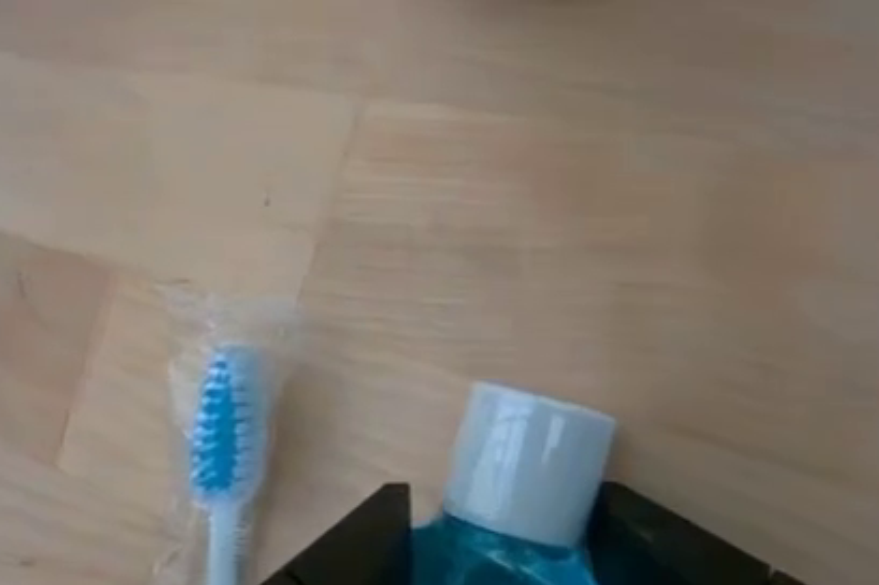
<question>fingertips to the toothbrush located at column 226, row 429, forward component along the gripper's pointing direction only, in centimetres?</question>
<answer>roughly 2.3 cm</answer>
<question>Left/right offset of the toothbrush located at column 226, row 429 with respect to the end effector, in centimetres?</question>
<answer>left 4.9 cm</answer>
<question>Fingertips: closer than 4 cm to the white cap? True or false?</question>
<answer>true</answer>
